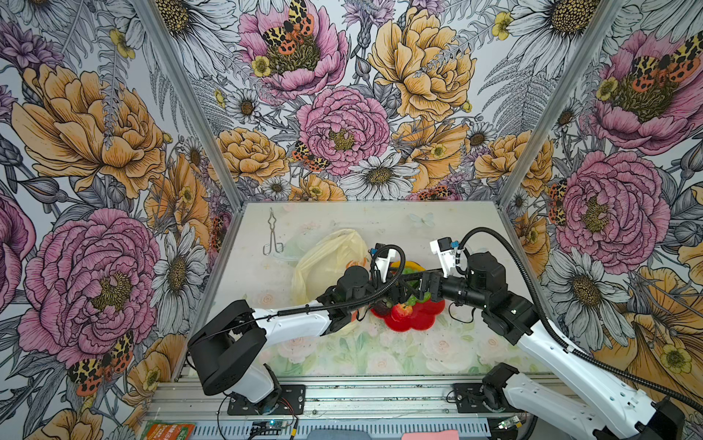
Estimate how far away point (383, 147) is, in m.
1.065
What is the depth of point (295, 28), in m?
0.780
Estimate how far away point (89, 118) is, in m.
0.583
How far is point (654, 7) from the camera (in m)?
0.632
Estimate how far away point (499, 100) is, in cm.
93.5
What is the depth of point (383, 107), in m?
0.955
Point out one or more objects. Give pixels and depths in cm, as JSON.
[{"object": "metal tongs", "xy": [271, 220], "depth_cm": 117.9}, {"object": "small circuit board", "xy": [262, 427], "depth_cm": 73.6}]
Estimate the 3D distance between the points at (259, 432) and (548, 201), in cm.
115.6
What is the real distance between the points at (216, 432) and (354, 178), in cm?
93.4
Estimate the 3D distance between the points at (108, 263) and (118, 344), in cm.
19.6
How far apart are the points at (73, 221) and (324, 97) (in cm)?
72.0
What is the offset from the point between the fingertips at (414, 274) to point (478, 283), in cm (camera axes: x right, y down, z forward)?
9.3, -1.3, -19.0
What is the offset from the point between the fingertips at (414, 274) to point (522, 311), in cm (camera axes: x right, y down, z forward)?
16.2, 3.2, -22.3
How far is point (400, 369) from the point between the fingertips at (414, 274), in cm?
29.0
